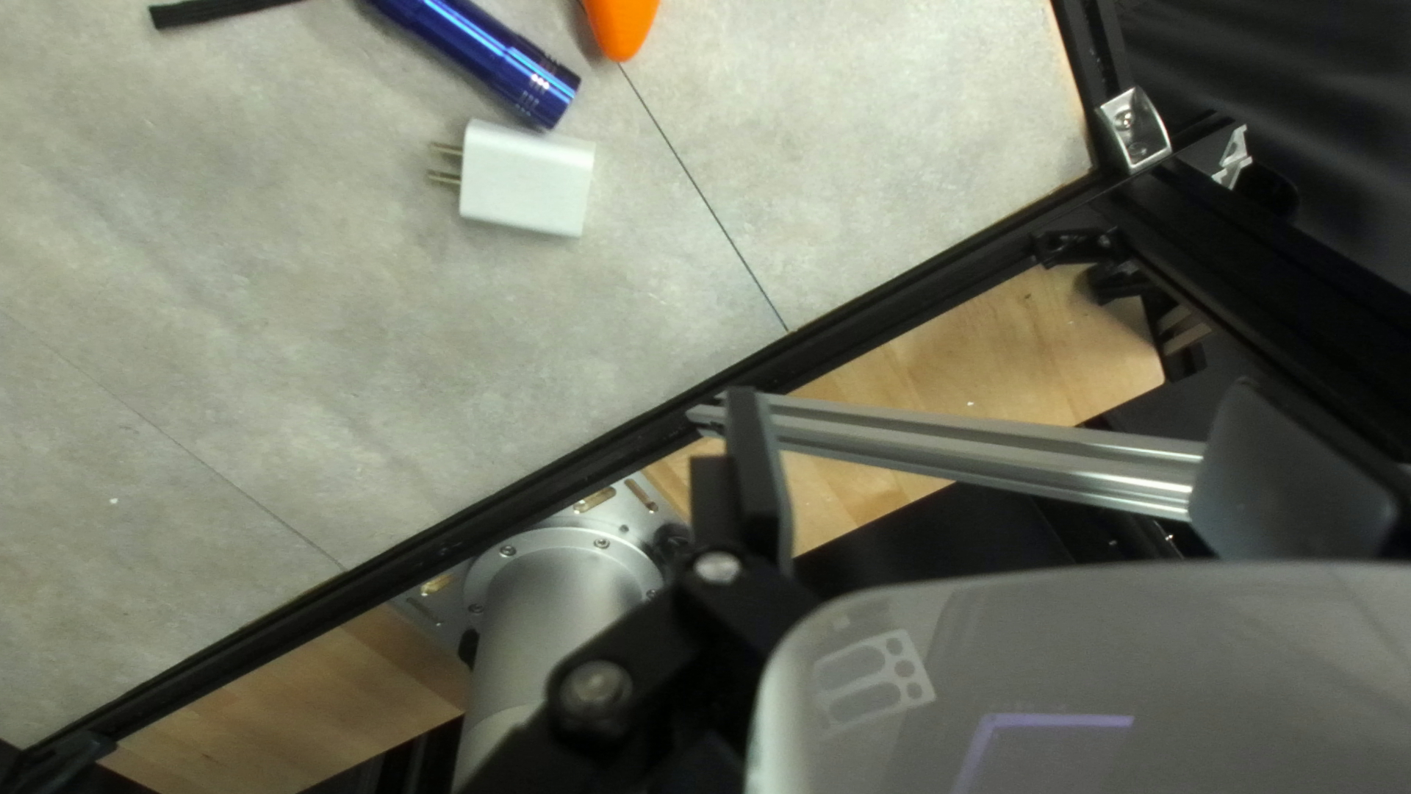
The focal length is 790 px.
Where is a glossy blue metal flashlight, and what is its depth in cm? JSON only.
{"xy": [541, 92], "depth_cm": 31.0}
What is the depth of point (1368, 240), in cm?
35.0
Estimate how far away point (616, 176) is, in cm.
35.3
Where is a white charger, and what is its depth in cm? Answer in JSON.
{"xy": [522, 180], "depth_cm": 32.4}
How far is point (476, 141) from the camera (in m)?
0.314
